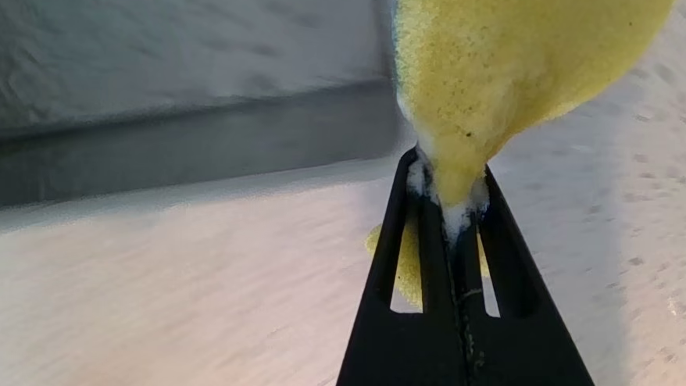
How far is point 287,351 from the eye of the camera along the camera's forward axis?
20.5 centimetres

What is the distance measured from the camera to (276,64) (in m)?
0.390

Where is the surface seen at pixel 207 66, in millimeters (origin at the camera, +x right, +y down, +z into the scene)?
(-105, -99, 401)

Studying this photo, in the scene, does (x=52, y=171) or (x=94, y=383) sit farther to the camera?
(x=52, y=171)

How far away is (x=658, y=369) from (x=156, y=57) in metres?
0.389

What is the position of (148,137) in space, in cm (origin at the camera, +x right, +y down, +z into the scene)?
(-15.2, -4.5, 41.2)

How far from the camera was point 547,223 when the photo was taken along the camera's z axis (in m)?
0.172

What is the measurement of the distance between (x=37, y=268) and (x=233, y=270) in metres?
0.080

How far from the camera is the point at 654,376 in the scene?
183mm

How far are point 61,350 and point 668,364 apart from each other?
0.804 feet

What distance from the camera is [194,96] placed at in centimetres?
40.6

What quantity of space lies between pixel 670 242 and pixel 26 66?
0.459 metres

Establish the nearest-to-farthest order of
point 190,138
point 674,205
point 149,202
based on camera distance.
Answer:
1. point 674,205
2. point 149,202
3. point 190,138

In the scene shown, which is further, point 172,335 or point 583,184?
point 172,335

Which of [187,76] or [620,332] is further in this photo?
[187,76]

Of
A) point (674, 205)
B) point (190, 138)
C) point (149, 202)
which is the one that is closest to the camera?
point (674, 205)

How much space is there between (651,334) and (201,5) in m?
0.366

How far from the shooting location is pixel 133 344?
8.48 inches

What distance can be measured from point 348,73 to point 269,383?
241 mm

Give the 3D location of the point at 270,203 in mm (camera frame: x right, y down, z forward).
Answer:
(-26, 4, 187)

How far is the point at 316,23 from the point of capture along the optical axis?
0.379 meters

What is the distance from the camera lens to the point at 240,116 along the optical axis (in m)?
0.397

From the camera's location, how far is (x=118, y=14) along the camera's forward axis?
40.1 centimetres
